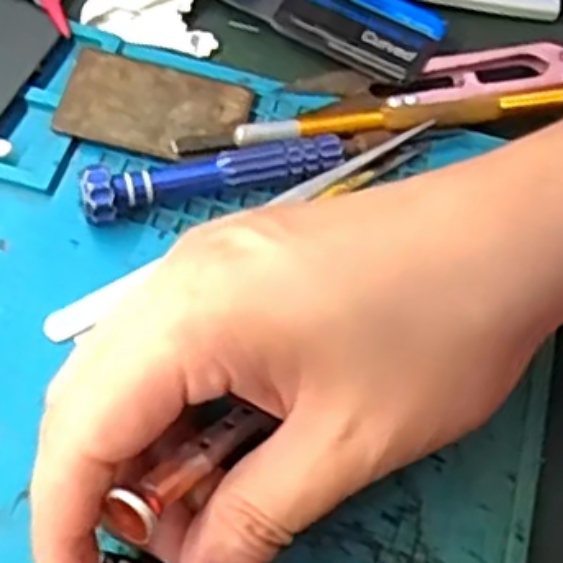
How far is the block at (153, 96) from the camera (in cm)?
31.4
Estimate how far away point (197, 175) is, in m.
0.29
